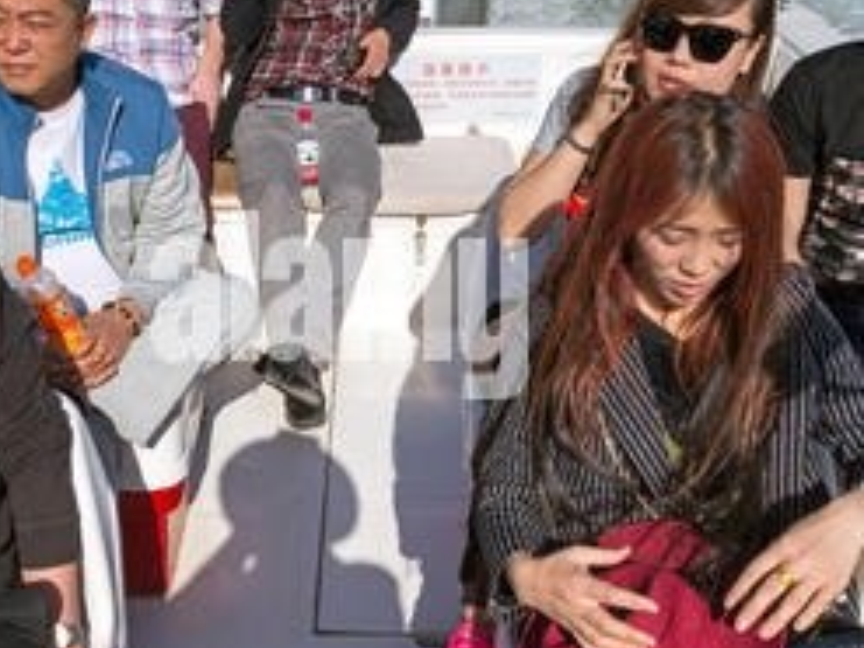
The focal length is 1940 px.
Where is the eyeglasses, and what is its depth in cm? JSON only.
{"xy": [697, 36], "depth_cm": 262.6}
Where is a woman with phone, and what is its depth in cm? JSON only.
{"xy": [564, 159], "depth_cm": 269.4}
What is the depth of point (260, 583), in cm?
300.5
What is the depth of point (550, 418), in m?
2.24
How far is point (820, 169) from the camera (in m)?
2.73
